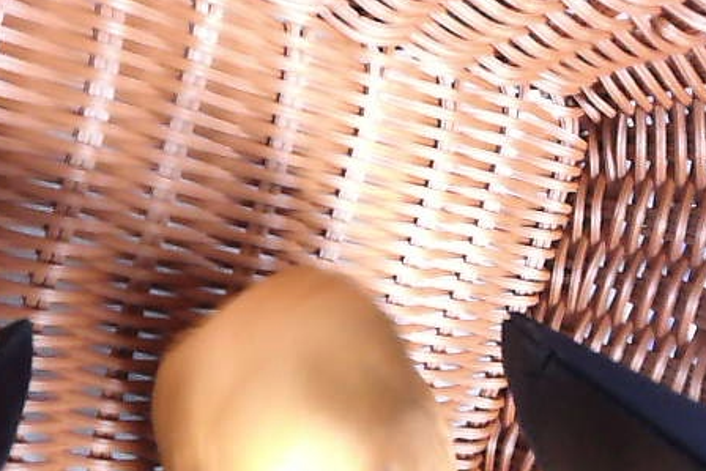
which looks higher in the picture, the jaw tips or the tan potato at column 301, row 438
the jaw tips
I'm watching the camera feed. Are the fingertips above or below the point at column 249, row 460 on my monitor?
above
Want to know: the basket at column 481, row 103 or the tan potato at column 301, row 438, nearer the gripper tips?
tan potato
